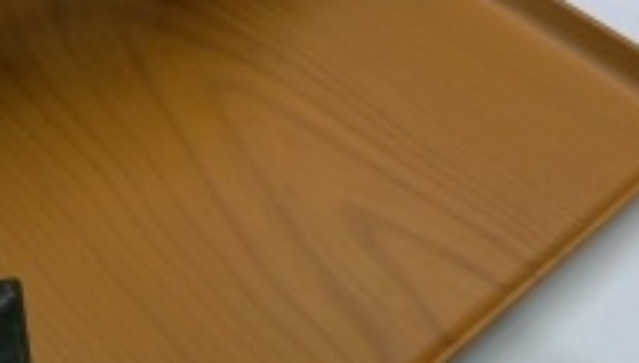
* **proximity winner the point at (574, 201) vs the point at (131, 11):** The point at (574, 201)
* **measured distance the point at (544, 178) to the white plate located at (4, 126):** No white plate in view
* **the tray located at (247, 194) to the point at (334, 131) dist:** 0.040 metres
